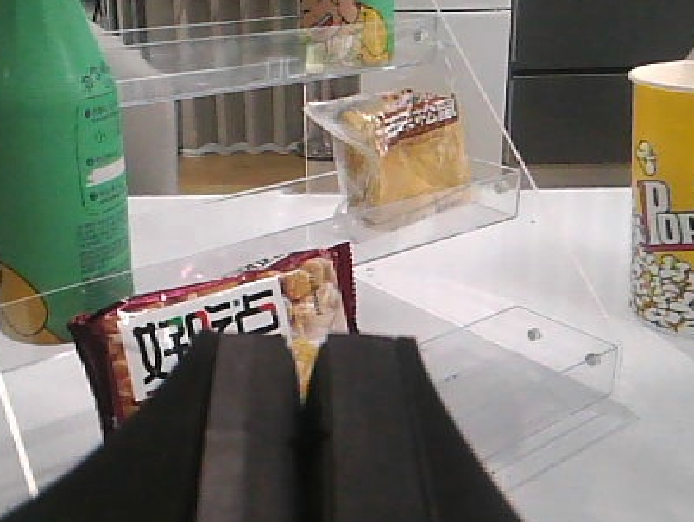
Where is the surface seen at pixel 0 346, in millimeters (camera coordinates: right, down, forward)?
(-154, 38, 375)

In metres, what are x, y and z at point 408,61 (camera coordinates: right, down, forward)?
(0.041, -0.134, 0.566)

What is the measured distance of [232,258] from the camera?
0.414m

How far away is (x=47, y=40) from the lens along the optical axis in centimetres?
34.2

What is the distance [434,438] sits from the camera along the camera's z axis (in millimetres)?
93

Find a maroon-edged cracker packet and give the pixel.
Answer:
(216, 324)

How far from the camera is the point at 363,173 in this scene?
1.655ft

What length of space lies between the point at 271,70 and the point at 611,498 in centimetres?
29.5

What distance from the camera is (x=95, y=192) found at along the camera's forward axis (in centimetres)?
36.6

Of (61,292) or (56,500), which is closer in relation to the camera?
(56,500)

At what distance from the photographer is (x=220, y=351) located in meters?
0.108

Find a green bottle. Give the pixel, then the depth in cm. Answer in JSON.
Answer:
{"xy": [44, 120], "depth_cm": 34.4}

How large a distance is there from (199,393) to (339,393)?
1.6cm

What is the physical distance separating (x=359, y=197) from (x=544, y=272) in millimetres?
275

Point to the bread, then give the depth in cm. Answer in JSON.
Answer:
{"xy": [401, 147], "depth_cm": 49.5}

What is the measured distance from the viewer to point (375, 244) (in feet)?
1.596

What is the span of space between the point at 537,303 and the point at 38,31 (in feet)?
1.474

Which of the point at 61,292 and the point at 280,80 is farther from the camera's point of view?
the point at 280,80

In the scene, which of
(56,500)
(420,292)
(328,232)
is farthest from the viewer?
(420,292)

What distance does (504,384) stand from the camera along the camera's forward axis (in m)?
0.552
